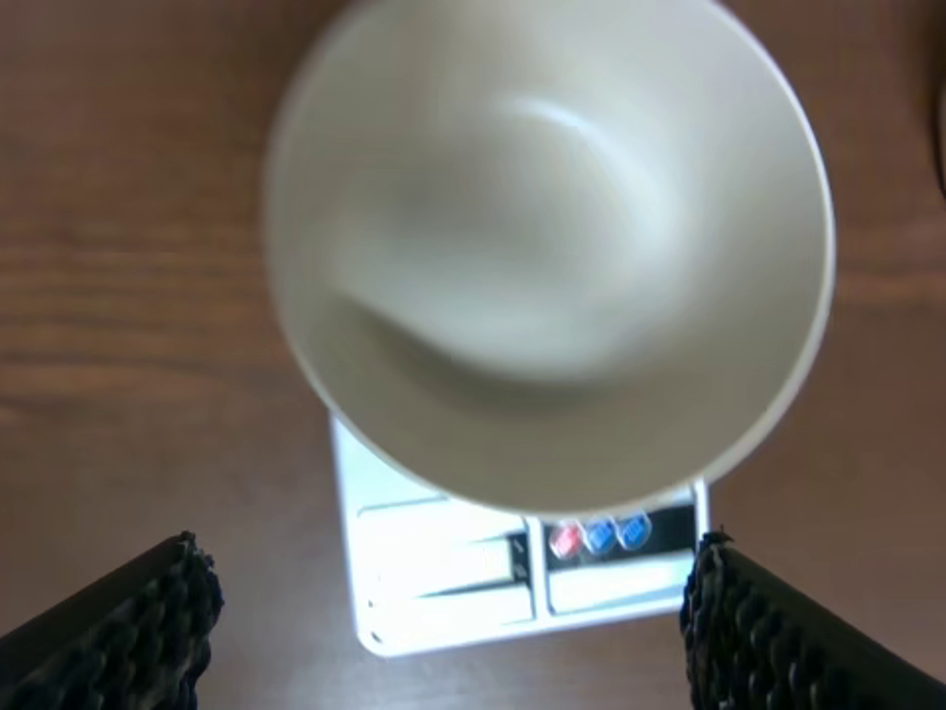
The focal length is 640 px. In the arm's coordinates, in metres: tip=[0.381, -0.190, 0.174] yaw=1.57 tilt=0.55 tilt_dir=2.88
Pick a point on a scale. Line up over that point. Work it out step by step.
Scale: at (472, 572)
Spot straight below the gripper: (389, 472)
Offset right in the image ≈ 0.035 m
Offset up in the image ≈ -0.040 m
Image right, in the arm's axes = (cos(yaw), sin(yaw)) = (cos(1.57), sin(1.57)) = (0.001, 1.000)
Image up, in the arm's axes = (-sin(yaw), cos(yaw)) = (-1.000, 0.001)
Move = offset right × image right + offset up × image up = 0.035 × (0.001, 1.000) + (-0.040) × (-1.000, 0.001) = (0.040, 0.035) m
Target = tip + move = (0.381, -0.190) + (0.040, 0.035) = (0.421, -0.155) m
Distance to move = √(0.040² + 0.035²) = 0.053 m
Lined up before moving (within 0.02 m)? 0.053 ≥ 0.02, so no
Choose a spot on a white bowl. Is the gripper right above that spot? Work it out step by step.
White bowl: at (550, 206)
Spot straight below the gripper: (389, 472)
Offset right in the image ≈ 0.059 m
Offset up in the image ≈ 0.104 m
Image right, in the arm's axes = (cos(yaw), sin(yaw)) = (cos(1.57), sin(1.57)) = (0.001, 1.000)
Image up, in the arm's axes = (-sin(yaw), cos(yaw)) = (-1.000, 0.001)
Move = offset right × image right + offset up × image up = 0.059 × (0.001, 1.000) + 0.104 × (-1.000, 0.001) = (-0.104, 0.059) m
Target = tip + move = (0.381, -0.190) + (-0.104, 0.059) = (0.277, -0.131) m
Distance to move = √((-0.104)² + 0.059²) = 0.120 m
Lined up (within 0.02 m)? 0.120 ≥ 0.02, so no
